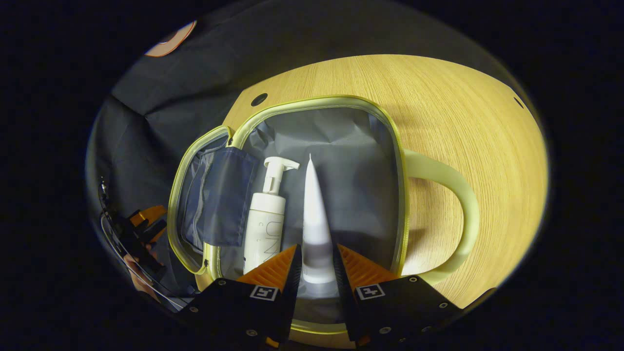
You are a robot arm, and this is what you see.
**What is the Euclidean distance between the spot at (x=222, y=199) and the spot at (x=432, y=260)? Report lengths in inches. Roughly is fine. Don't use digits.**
eleven inches

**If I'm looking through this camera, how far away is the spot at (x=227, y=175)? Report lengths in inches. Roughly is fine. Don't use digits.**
seven inches

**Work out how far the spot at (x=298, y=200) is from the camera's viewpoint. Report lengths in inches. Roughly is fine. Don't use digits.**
eight inches

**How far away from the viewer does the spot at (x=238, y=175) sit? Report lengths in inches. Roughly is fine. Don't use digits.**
eight inches

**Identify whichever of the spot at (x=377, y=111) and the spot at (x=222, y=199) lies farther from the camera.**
the spot at (x=222, y=199)

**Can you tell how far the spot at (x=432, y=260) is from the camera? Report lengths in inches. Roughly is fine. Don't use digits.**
five inches

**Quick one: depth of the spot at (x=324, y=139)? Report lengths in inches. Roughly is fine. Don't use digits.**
eight inches

